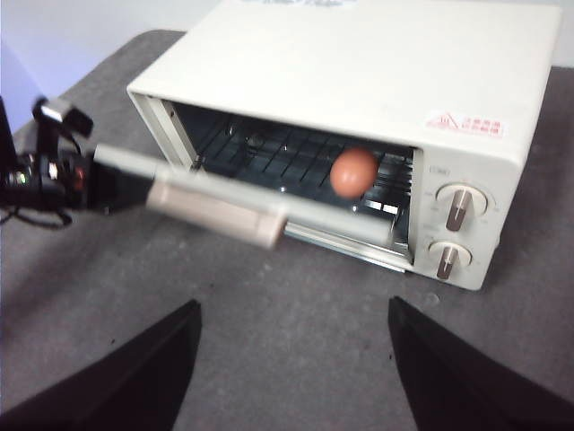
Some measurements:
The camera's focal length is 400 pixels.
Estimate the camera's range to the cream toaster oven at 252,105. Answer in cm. ~34.0 centimetres
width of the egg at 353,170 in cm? ~5.2 centimetres
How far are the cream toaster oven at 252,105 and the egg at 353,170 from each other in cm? ~11.2 centimetres
